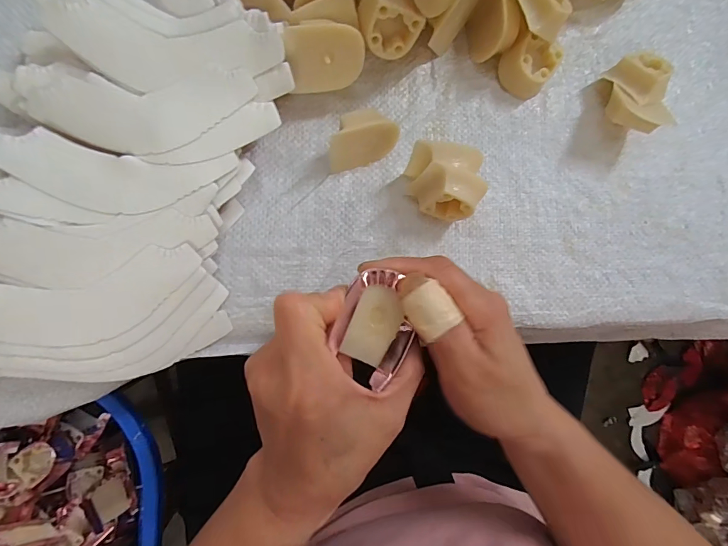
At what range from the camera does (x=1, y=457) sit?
0.324 metres

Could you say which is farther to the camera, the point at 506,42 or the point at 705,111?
the point at 705,111

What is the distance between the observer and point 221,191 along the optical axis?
0.232 m

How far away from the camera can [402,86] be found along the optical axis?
0.275 metres

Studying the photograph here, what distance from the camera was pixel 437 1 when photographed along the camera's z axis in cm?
21.8

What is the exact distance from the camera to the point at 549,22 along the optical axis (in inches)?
9.72

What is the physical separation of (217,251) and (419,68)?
0.612ft

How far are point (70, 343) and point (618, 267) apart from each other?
35.4 centimetres

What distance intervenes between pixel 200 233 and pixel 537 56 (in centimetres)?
25.6

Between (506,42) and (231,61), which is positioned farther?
(506,42)

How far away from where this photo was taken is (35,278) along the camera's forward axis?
0.208 metres

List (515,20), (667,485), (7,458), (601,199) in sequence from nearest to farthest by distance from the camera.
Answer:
(515,20), (601,199), (7,458), (667,485)

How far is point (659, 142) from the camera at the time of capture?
293 millimetres

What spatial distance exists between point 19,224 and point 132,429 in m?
0.189

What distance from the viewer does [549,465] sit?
0.215 m

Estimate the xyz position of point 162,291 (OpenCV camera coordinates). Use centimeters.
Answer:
(-11.6, 1.1, 22.7)

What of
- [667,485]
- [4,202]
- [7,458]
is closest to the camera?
[4,202]

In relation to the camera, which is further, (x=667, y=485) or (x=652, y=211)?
(x=667, y=485)

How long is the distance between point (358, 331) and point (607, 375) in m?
1.101

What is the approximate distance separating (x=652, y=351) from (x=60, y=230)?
1273mm

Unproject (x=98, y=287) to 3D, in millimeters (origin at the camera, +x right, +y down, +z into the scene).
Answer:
(-147, 8, 218)

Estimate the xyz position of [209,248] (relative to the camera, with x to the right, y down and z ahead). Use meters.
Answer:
(-0.093, -0.014, 0.235)

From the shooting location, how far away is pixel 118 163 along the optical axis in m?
0.213
